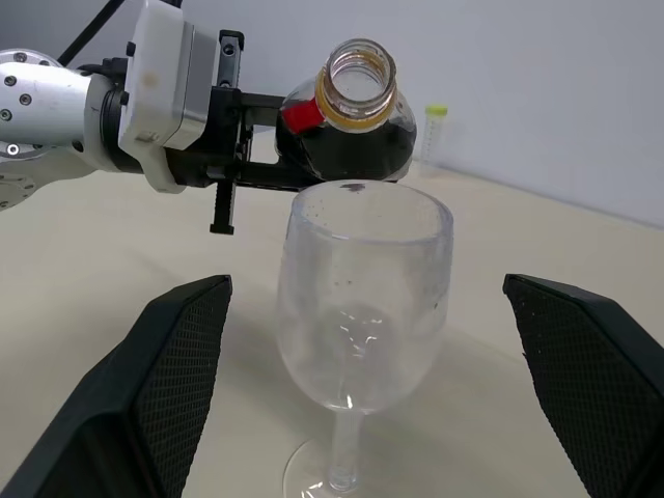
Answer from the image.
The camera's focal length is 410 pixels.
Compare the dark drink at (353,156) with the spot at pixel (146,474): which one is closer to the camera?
It's the spot at pixel (146,474).
